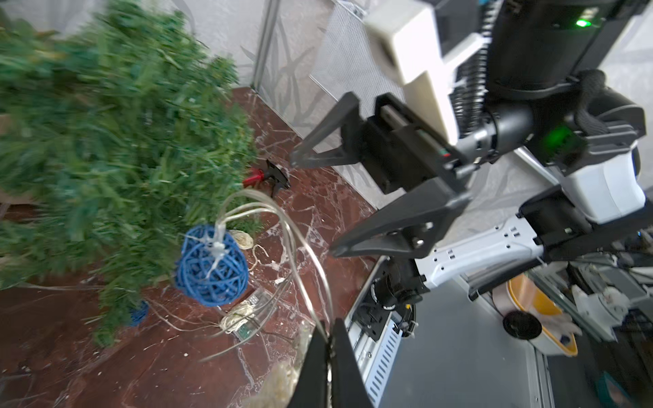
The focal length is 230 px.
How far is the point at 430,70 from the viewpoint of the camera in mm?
115

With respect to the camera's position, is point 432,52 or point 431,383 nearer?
point 432,52

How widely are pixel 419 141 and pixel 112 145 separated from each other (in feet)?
0.723

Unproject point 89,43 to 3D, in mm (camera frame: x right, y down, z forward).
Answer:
(-134, -85, 129)

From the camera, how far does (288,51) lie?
0.781 m

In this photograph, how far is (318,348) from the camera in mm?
77

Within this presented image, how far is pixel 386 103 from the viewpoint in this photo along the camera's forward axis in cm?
19.7

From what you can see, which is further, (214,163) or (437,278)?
(437,278)

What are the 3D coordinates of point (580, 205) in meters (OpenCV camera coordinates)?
(0.333, 0.003, 0.298)

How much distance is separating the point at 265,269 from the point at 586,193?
501 millimetres

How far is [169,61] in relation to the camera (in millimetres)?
194

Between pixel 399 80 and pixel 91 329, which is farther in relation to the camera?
pixel 91 329

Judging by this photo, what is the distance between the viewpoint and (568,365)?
73.5cm

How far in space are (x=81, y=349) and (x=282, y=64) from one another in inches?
33.10

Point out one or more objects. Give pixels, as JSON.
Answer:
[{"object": "string lights", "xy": [211, 270]}]

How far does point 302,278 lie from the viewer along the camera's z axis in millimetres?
507

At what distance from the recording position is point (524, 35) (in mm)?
143

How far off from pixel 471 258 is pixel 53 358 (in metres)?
0.631
